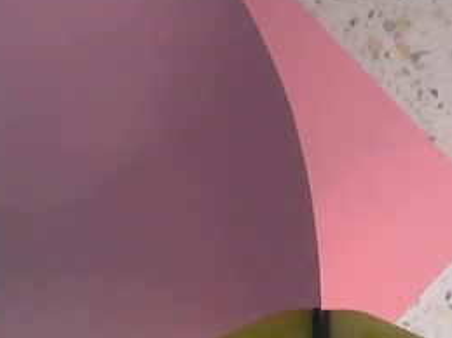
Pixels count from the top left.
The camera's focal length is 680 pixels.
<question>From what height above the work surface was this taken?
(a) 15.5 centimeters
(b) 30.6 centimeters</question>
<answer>a</answer>
